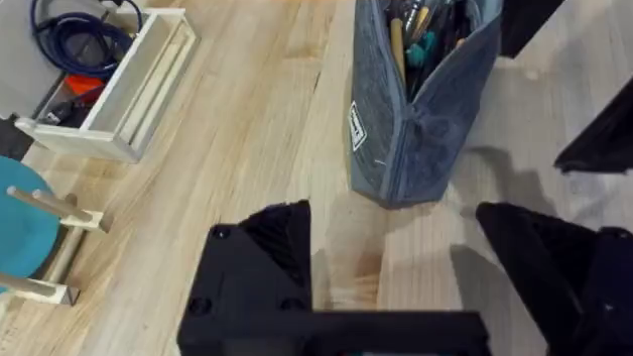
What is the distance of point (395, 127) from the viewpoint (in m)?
0.248

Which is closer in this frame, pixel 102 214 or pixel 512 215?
pixel 512 215

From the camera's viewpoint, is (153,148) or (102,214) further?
(153,148)

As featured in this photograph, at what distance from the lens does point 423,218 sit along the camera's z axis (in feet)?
0.974

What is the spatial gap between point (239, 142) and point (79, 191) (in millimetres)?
172

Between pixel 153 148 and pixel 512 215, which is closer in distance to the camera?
pixel 512 215

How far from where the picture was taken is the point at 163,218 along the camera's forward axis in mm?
338

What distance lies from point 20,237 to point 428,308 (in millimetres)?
339

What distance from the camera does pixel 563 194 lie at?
0.945ft

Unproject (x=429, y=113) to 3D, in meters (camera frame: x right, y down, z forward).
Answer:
(0.077, -0.044, 0.250)

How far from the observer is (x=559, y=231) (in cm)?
16.4

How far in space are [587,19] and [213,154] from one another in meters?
0.392

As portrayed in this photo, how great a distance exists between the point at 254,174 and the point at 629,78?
1.131 ft

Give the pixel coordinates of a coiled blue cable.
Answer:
(78,29)

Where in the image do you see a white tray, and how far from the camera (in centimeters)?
[118, 93], 38.1 centimeters

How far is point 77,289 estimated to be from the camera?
0.314 metres

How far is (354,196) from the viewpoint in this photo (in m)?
0.317

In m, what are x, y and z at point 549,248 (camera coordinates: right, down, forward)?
(0.100, 0.030, 0.158)

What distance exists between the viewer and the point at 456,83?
0.861 ft
